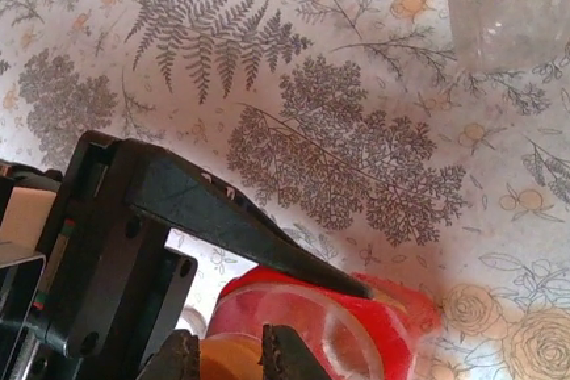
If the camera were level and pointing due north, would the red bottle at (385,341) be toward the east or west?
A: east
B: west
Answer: A
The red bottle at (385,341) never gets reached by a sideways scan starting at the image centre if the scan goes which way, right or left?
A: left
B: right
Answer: A
